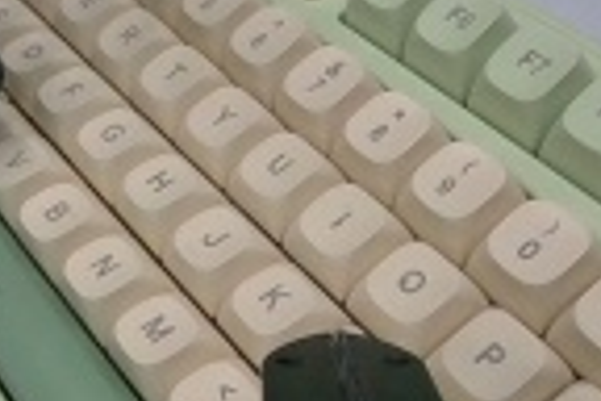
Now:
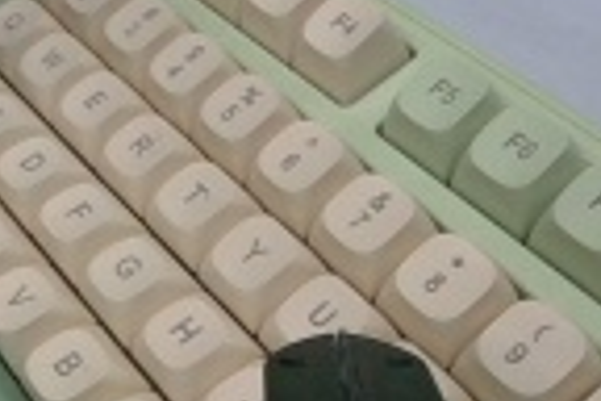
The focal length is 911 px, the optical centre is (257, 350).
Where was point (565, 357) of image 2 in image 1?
[488, 188]
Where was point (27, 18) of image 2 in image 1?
out of view
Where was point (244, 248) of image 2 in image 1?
[214, 114]
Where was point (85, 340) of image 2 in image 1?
[72, 193]
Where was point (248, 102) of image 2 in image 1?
out of view
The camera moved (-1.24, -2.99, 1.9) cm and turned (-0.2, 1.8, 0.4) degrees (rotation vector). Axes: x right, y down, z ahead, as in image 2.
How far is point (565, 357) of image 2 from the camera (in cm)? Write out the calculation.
Match in image 1: (488, 188)
Lens distortion: small
Corrected for the turn = (488, 188) rotated by (0.2, -1.8, -0.4) degrees = (457, 184)
Shift in y = 184 - 357 = -173 px
Pixels from centre = 184 - 350 = -166 px
Depth = (focal length × move down - pixels from centre × move ahead) / shift = (911 × (-2.99) - (-166) × 1.9) / (-173) = (-2723.89 - (-315.4)) / (-173) = -2408.49 / (-173) = 13.9 cm
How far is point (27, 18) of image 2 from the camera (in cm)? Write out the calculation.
Match in image 1: out of view, so can't triangulate
Depth by eye ≈ 21.0 cm
